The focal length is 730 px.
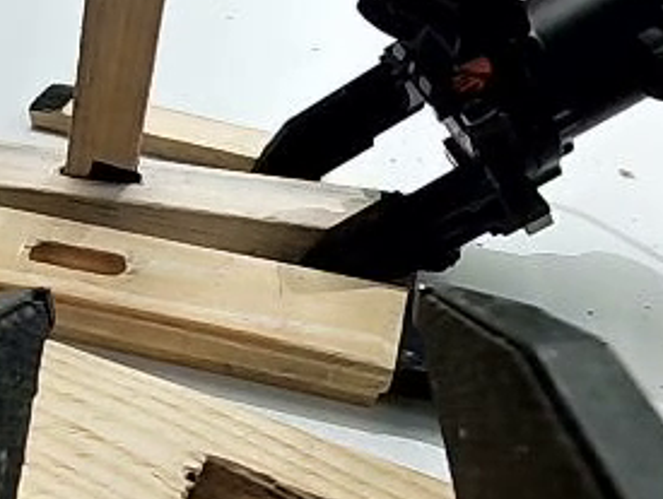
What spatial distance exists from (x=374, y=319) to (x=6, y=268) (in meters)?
0.11

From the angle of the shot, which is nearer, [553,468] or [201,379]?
[553,468]

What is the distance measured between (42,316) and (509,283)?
0.721 ft

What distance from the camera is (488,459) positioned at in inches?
3.16

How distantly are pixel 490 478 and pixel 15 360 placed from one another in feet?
0.18

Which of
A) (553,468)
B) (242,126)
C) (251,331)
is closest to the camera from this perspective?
(553,468)

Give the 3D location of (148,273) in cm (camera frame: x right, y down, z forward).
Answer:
(-5.7, 0.8, 22.2)

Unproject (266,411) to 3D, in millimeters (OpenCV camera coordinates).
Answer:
(-19, 48, 213)

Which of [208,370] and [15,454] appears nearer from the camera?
[15,454]

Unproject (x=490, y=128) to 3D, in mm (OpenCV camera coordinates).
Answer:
(48, -37, 238)

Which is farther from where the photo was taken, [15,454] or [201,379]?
[201,379]

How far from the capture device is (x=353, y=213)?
0.26 m

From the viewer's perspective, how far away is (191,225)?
24.7 cm

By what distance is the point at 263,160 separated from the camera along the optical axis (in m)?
0.29

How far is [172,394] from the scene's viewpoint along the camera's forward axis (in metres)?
0.19

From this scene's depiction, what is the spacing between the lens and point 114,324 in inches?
8.31

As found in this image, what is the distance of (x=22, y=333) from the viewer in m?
0.08

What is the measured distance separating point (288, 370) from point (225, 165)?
0.12m

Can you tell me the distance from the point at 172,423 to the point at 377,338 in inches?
2.72

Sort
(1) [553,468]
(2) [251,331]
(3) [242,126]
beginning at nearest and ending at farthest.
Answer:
(1) [553,468], (2) [251,331], (3) [242,126]

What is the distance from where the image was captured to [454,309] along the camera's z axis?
9.0 centimetres

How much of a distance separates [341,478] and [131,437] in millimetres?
52

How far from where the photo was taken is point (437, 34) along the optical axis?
0.23m
